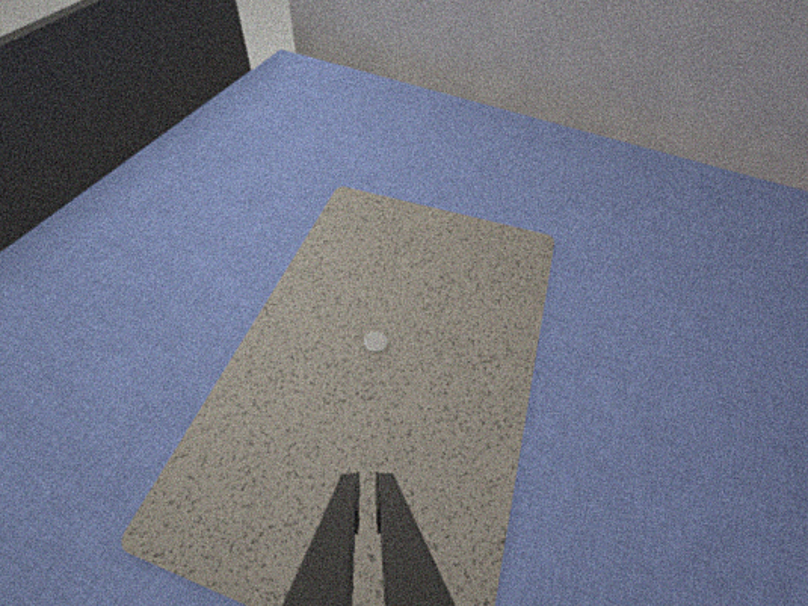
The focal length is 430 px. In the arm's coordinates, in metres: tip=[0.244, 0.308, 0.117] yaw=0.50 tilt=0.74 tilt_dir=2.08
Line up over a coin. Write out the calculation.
Coin: at (375, 342)
Spot straight below the gripper: (369, 551)
Error right in the image ≈ 0.008 m
Error up in the image ≈ 0.177 m
Image right, in the arm's axes = (cos(yaw), sin(yaw)) = (cos(0.50), sin(0.50)) = (0.878, 0.479)
Image up, in the arm's axes = (-sin(yaw), cos(yaw)) = (-0.479, 0.878)
Move = error right * image right + error up * image up = 0.008 * (0.878, 0.479) + 0.177 * (-0.479, 0.878) = (-0.078, 0.159) m
New position = tip + move = (0.244, 0.308) + (-0.078, 0.159) = (0.166, 0.467) m
Length of the move = sqrt((-0.078)^2 + 0.159^2) = 0.177 m
Lined up before the move (within 0.02 m)? 0.177 >= 0.02, so no
